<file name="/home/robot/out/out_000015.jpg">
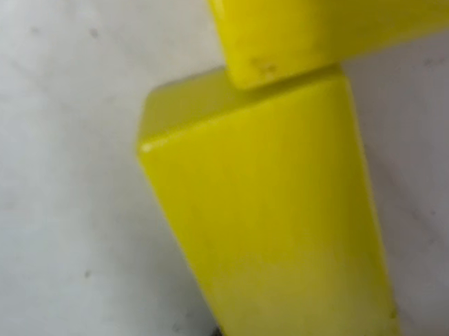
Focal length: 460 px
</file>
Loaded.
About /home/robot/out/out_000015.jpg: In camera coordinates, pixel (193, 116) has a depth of 6.3 centimetres.
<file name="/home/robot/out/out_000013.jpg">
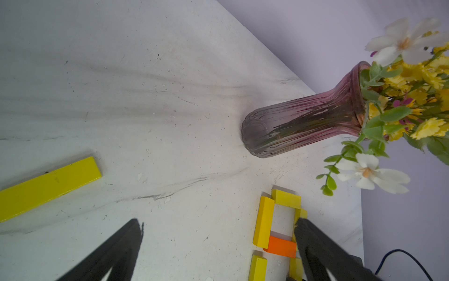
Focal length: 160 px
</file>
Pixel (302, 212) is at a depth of 40.4 centimetres.
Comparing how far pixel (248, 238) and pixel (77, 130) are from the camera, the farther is pixel (248, 238).
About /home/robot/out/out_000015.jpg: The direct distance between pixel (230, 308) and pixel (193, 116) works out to 3.2 centimetres.
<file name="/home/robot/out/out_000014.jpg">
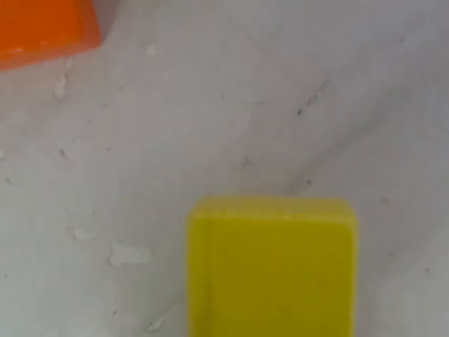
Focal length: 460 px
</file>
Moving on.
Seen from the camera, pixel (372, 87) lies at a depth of 10.3 centimetres.
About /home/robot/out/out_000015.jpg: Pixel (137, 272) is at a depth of 9.2 centimetres.
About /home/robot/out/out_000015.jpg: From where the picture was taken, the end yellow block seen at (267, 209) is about 6.9 centimetres away.
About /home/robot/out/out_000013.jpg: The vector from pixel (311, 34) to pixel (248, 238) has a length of 50.2 centimetres.
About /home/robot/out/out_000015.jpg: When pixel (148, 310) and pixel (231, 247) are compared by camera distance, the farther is pixel (148, 310).
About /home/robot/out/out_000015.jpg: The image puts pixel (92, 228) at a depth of 8.6 centimetres.
